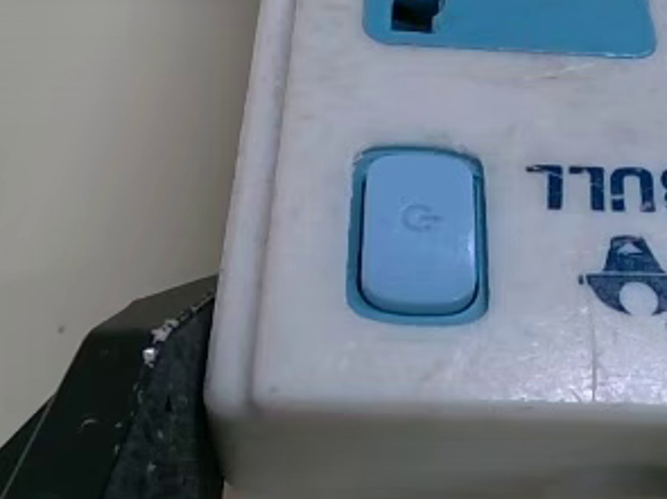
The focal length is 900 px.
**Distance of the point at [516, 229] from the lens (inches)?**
3.3 in

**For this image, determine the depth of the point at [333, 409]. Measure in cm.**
7.6 cm

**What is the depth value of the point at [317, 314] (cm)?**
7.9 cm

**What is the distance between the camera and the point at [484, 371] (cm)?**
7.6 cm

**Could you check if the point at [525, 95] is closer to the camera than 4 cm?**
No

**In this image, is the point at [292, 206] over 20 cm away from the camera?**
No

